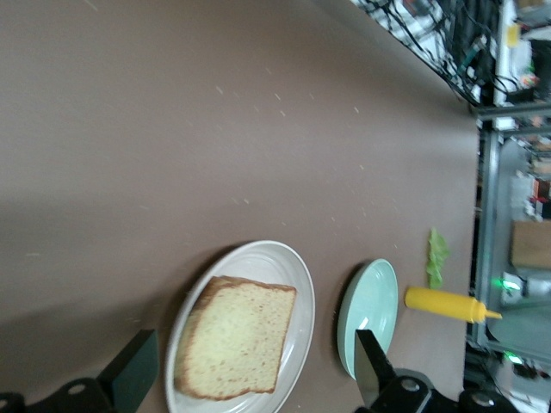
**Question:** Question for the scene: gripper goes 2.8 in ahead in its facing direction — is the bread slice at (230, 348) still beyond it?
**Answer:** Yes

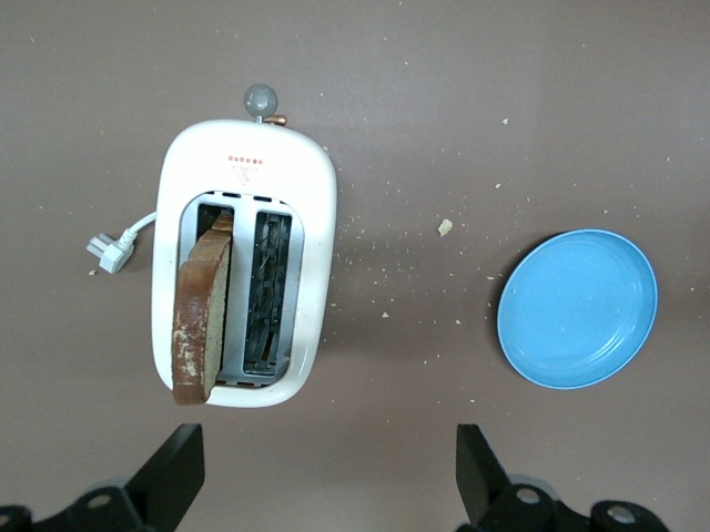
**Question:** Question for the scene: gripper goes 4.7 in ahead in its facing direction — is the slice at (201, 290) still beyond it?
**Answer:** No

